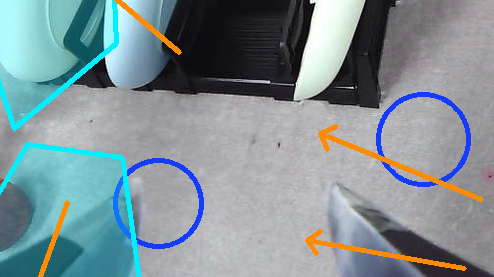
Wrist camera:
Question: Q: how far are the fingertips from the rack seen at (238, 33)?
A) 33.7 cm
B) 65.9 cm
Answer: A

